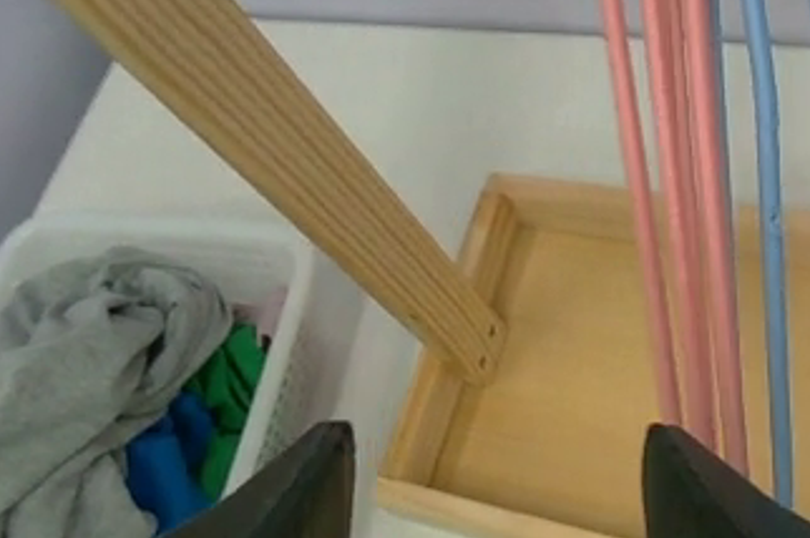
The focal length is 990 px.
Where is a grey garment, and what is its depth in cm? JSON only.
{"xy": [13, 506], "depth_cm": 53.5}
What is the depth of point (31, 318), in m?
0.625
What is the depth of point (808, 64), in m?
0.703
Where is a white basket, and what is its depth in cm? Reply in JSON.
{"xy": [250, 257], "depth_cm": 66.1}
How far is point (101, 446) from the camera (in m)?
0.565
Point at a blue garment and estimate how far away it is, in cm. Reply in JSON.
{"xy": [164, 456], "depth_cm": 59.1}
